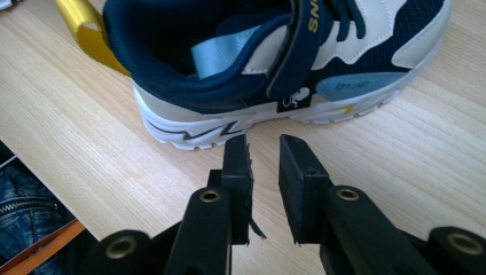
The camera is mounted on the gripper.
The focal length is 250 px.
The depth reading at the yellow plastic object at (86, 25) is 10.0 cm.
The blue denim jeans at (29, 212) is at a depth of 20.7 cm.
